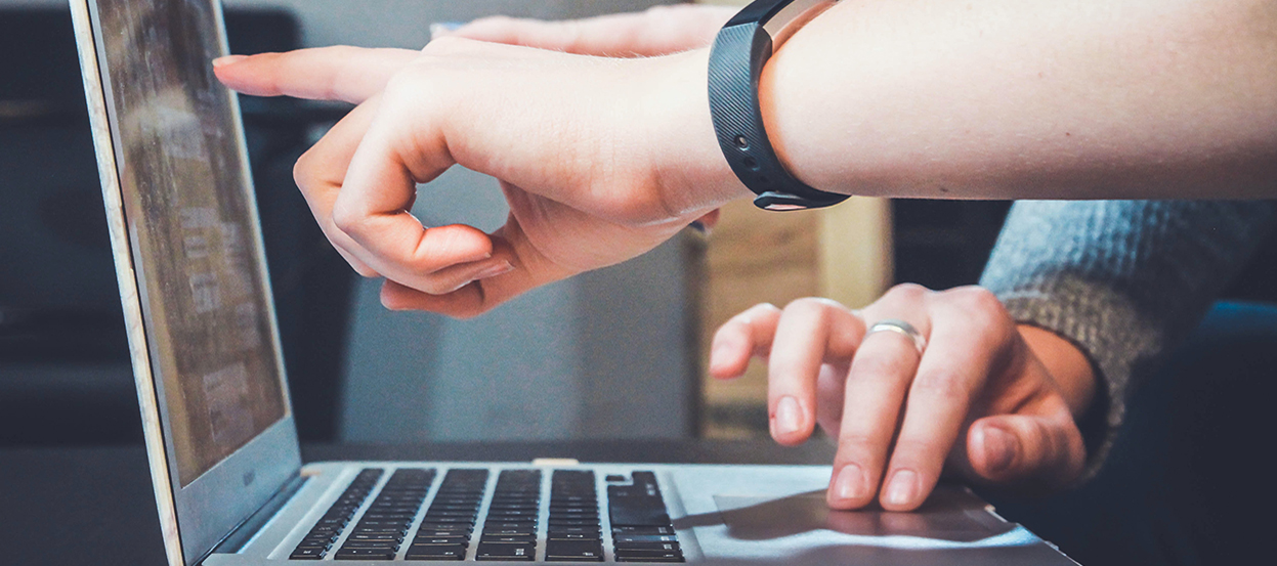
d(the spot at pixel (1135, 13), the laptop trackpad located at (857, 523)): 0.137 m.
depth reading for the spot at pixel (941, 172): 0.232 m.
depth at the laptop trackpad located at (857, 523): 0.270 m.
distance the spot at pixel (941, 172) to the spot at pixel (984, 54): 0.027 m.
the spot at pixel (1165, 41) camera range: 0.204 m.
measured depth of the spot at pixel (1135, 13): 0.206 m.
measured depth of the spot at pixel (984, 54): 0.218 m.
